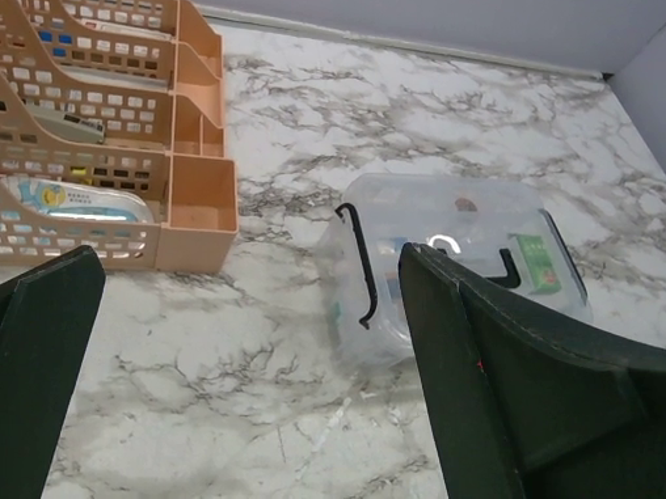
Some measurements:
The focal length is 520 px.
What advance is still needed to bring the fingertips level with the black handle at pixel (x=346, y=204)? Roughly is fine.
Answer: 21 centimetres
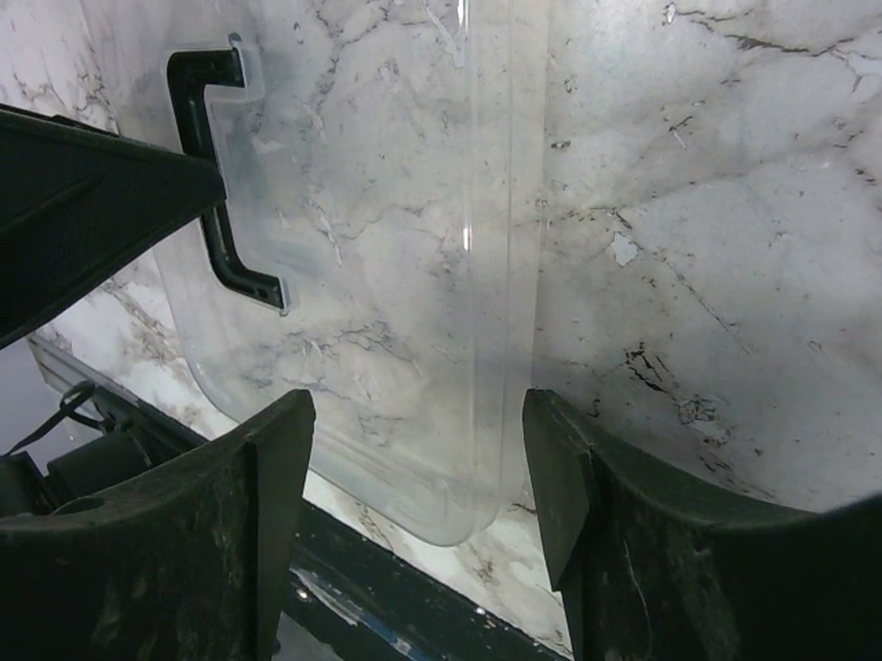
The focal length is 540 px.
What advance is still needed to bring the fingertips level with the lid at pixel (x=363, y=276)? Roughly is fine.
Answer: 5 centimetres
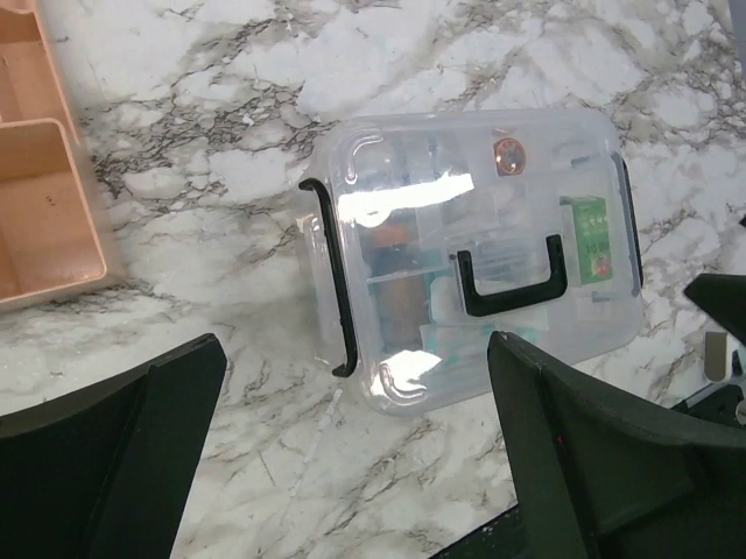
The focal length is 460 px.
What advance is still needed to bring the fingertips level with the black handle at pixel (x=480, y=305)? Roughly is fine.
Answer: 8 centimetres
